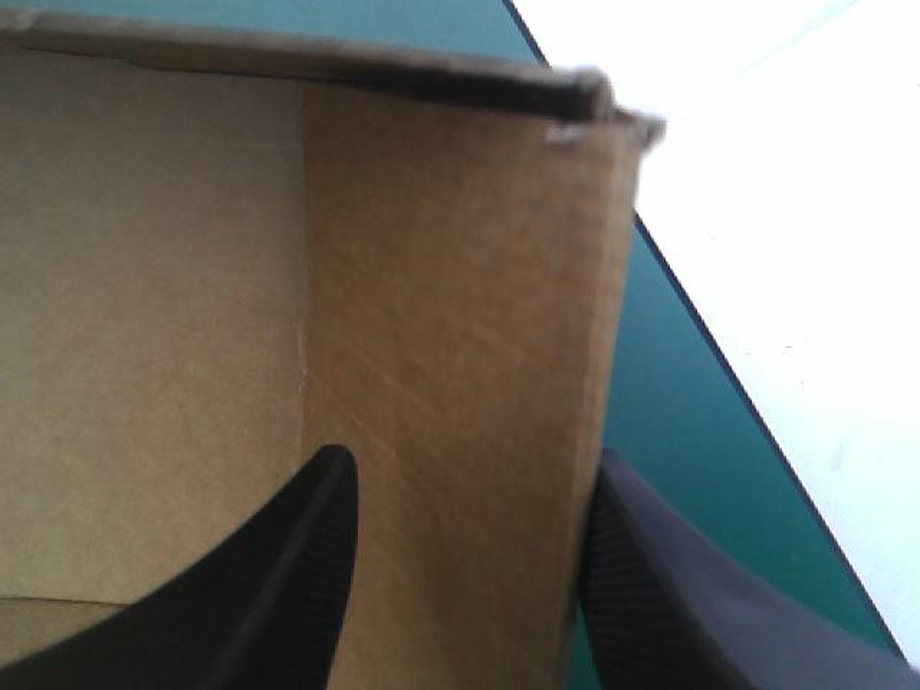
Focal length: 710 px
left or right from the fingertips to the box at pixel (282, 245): Left.
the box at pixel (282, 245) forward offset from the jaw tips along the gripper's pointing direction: 0.083 m.
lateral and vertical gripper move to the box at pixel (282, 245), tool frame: Left: 0.049 m, then up: 0.022 m.
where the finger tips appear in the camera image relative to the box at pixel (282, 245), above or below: Below.
